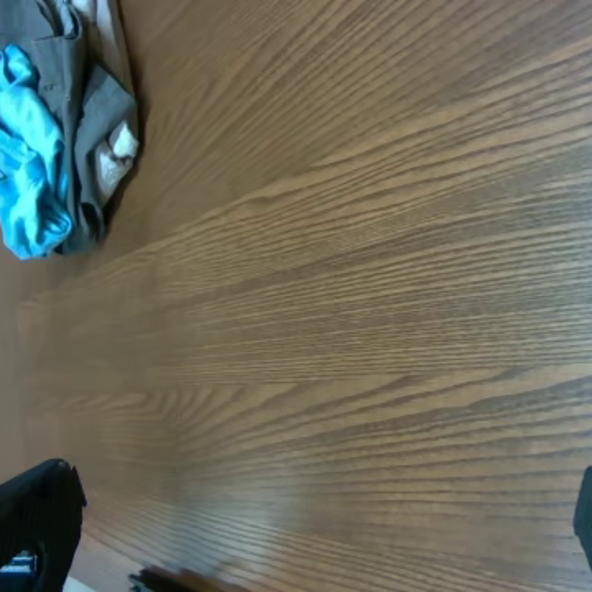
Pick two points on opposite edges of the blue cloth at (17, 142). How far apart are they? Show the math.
Physical size ≈ 25.3 cm
Edge pixels: (9, 44), (28, 257)
Size in pixels = √((28 − 9)² + (257 − 44)²) = 214 px
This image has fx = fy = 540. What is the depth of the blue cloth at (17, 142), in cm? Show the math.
Depth = focal length × physical size ÷ size in pixels = 540 × 25.3 ÷ 214 = 63.8 cm
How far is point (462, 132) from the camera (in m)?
0.316
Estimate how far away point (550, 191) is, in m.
0.281
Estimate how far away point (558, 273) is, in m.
0.280
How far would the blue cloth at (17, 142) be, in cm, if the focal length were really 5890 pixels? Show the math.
Depth = focal length × physical size ÷ size in pixels = 5890 × 25.3 ÷ 214 = 696.3 cm
